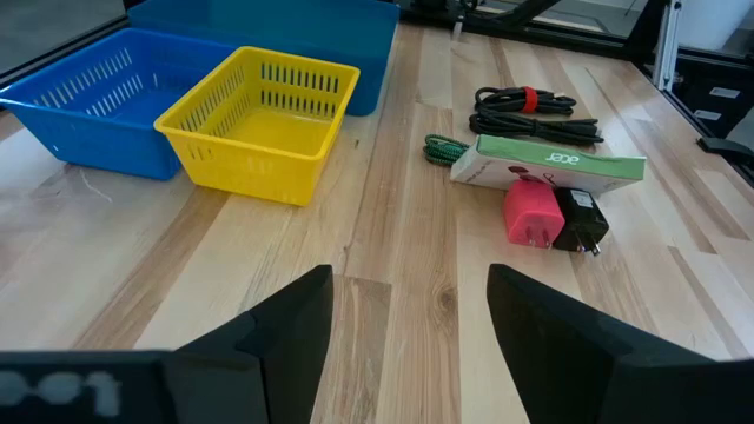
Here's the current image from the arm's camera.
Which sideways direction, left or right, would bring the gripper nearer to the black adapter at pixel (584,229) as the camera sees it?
right
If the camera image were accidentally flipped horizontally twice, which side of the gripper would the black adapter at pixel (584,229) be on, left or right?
right
